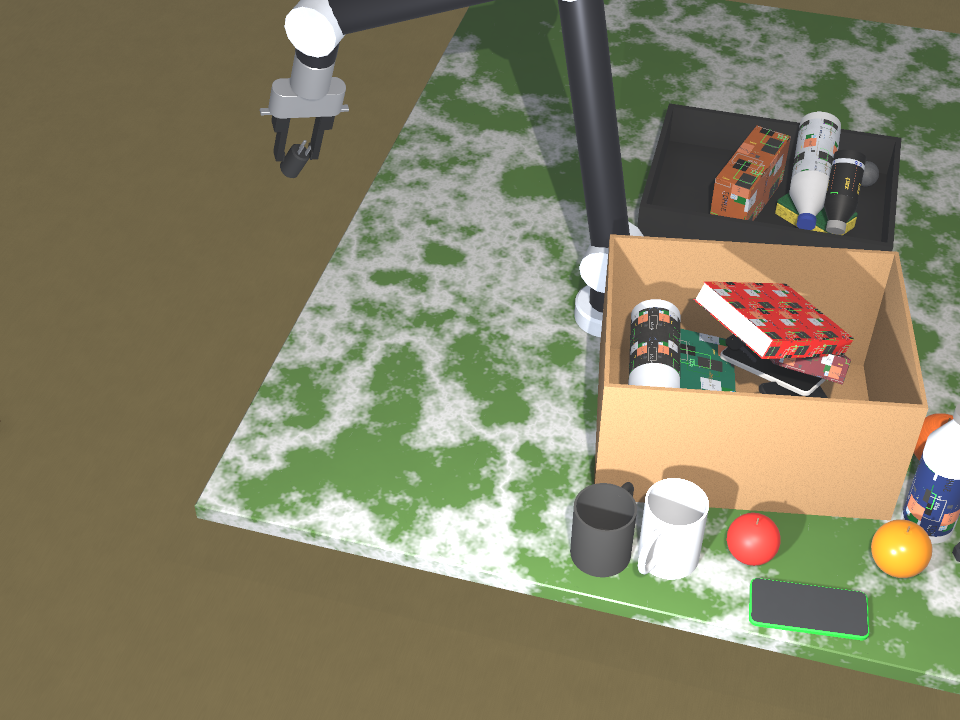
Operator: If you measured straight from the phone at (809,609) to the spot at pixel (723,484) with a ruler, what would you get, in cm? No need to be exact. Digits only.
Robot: 20
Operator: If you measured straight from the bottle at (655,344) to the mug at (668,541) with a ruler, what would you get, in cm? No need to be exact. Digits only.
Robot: 29
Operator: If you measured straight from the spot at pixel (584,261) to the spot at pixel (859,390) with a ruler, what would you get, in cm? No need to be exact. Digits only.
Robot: 45
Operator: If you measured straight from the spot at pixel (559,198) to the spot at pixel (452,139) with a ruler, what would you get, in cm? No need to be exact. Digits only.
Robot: 25
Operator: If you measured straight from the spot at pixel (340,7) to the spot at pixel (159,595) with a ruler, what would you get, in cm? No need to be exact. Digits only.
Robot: 118
